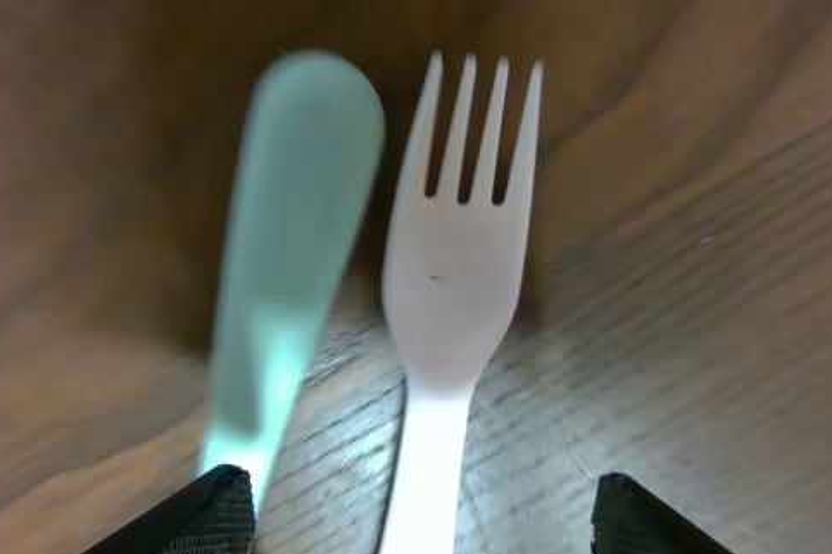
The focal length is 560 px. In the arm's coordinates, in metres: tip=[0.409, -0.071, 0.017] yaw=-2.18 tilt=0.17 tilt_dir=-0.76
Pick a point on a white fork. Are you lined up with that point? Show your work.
White fork: pixel (451, 346)
Where the gripper would land: (416, 440)
Offset right in the picture: about 0.007 m
Offset up in the picture: about 0.021 m
Picture right, in the arm's axes = (cos(yaw), sin(yaw)) = (cos(-2.18), sin(-2.18)) = (-0.572, -0.820)
Picture up, in the arm's axes = (-sin(yaw), cos(yaw)) = (0.820, -0.572)
Move = offset right * picture right + offset up * picture up = 0.007 * (-0.572, -0.820) + 0.021 * (0.820, -0.572) = (0.013, -0.018) m
Goal = tip + move = (0.409, -0.071) + (0.013, -0.018) = (0.422, -0.089) m
Length of the move = sqrt(0.013^2 + (-0.018)^2) = 0.022 m
Lined up (within 0.02 m)? 0.022 >= 0.02, so no
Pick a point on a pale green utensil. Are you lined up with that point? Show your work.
Pale green utensil: pixel (278, 259)
Where the gripper would land: (416, 440)
Offset right in the picture: about -0.026 m
Offset up in the picture: about 0.039 m
Picture right, in the arm's axes = (cos(yaw), sin(yaw)) = (cos(-2.18), sin(-2.18)) = (-0.572, -0.820)
Picture up, in the arm's axes = (-sin(yaw), cos(yaw)) = (0.820, -0.572)
Move = offset right * picture right + offset up * picture up = -0.026 * (-0.572, -0.820) + 0.039 * (0.820, -0.572) = (0.047, -0.001) m
Goal = tip + move = (0.409, -0.071) + (0.047, -0.001) = (0.456, -0.072) m
Length of the move = sqrt(0.047^2 + (-0.001)^2) = 0.047 m
Lined up (within 0.02 m)? 0.047 >= 0.02, so no
